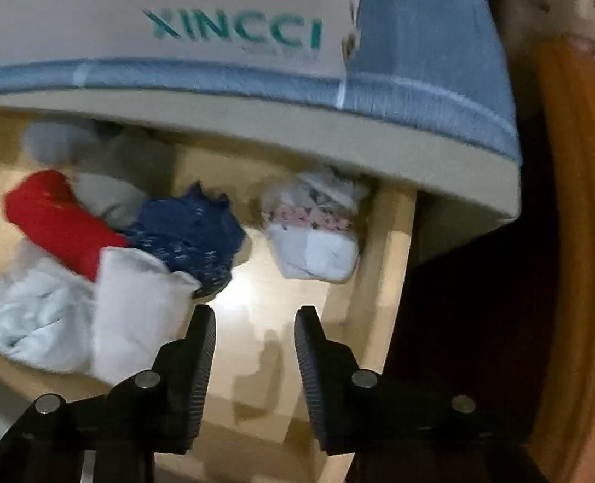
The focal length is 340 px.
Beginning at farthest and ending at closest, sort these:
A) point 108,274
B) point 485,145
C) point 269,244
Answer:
point 269,244, point 108,274, point 485,145

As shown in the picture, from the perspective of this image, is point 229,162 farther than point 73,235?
Yes

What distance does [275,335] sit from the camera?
25.0cm

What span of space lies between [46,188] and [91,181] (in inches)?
1.53

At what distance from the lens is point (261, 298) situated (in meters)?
0.257

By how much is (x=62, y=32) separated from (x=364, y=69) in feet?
0.436

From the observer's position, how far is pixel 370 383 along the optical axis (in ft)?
0.257

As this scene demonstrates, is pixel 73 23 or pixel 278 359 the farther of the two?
pixel 278 359

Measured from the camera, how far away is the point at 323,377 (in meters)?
0.084

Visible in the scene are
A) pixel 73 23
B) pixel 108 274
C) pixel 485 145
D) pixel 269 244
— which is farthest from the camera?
pixel 269 244

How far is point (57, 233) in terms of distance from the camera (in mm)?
195

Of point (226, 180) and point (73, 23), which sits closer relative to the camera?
point (73, 23)

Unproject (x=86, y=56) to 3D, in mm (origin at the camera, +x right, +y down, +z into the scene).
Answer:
(-96, -87, 116)

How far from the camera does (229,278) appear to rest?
22.9 centimetres

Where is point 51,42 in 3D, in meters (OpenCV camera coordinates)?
(-0.110, -0.093, 0.103)

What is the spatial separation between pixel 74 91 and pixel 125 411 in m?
0.151

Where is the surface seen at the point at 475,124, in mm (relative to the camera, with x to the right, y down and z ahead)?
(81, -50, 127)

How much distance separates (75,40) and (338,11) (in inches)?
4.43

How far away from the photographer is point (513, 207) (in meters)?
0.127

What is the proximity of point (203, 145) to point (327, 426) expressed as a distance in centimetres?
26.5

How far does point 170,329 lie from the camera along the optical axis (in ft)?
0.640

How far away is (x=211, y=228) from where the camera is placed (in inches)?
8.74

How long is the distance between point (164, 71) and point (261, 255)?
168 mm
